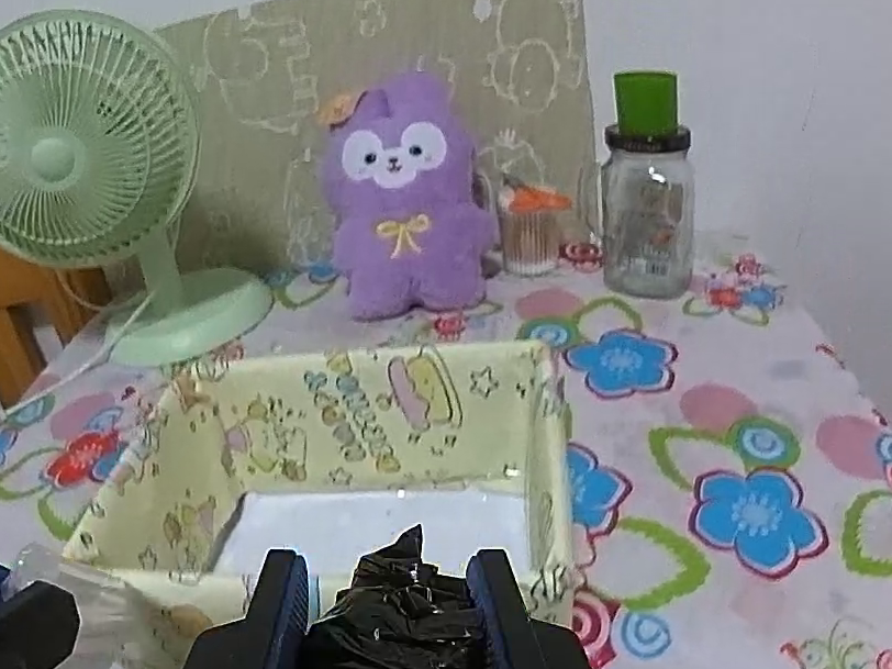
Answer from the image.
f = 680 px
Prompt: Would the purple plush toy make it through a 7.6 cm-wide passage?
A) No
B) Yes
Response: A

